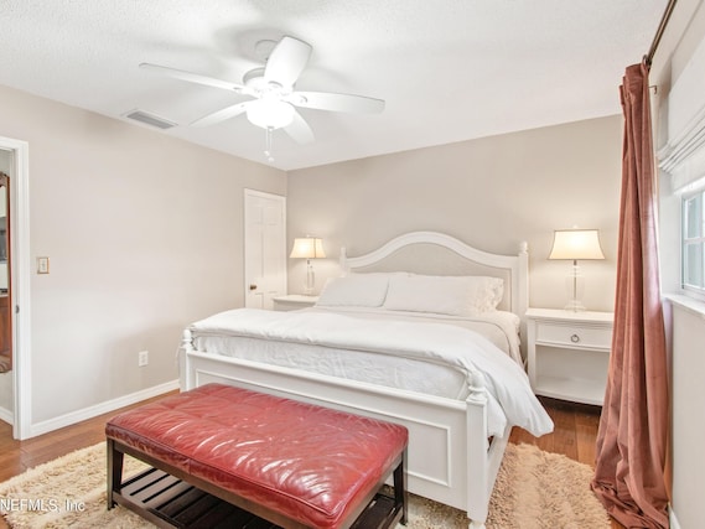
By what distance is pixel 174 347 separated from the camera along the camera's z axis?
335cm

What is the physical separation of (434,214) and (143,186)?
264 cm

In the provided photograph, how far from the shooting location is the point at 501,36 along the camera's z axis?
6.13ft

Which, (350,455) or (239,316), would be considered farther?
(239,316)

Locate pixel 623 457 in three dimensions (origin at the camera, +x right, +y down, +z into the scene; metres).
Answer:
(1.24, 0.88, 1.71)

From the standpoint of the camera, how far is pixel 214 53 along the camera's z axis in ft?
6.53

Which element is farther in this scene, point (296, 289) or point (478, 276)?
point (296, 289)

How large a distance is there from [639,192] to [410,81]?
1.39 meters

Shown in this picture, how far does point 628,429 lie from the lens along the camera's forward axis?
1.62m

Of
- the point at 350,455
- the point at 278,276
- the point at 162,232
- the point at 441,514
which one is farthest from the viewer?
the point at 278,276

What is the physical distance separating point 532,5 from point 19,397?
12.1 ft

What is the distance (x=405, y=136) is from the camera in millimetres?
3359

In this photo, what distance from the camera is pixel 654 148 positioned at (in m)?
1.74

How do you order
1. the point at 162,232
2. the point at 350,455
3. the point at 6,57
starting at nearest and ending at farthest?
the point at 350,455 → the point at 6,57 → the point at 162,232

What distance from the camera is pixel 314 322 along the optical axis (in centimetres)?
214

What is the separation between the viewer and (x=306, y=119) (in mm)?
2942

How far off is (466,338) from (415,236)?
2.01 metres

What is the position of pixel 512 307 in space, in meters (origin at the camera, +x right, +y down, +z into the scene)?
(1.38, 0.38, 3.23)

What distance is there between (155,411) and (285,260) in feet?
9.82

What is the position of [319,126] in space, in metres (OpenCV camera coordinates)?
(-0.28, -1.16, 3.11)

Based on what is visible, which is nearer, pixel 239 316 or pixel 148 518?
pixel 148 518

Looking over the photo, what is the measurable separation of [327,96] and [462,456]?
71.0 inches

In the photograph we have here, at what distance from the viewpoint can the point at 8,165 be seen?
2655 mm
